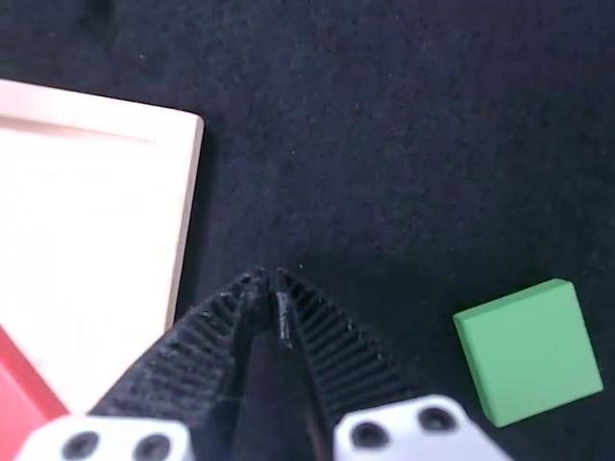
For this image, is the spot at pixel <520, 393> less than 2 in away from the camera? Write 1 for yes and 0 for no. 0
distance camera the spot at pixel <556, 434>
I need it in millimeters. 141 mm
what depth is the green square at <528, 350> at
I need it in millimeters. 129 mm
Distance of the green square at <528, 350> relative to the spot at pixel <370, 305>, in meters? 0.048 m
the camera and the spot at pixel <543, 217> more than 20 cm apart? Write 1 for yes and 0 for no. 0
